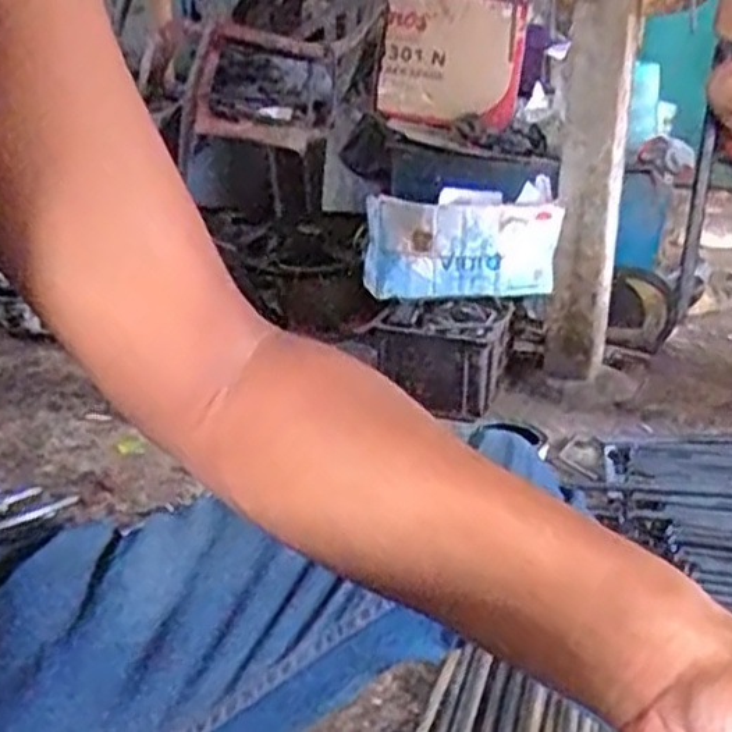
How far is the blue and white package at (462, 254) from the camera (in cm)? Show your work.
Opposite edges: (366, 245), (554, 255)
True span ≈ 35.5 cm
Span in the image = √((554 − 366)² + (255 − 245)²) = 188 px
Focal length ≈ 960 px
Depth = focal length × true span / span in the image = 960 × 35.5 / 188 = 181.3 cm
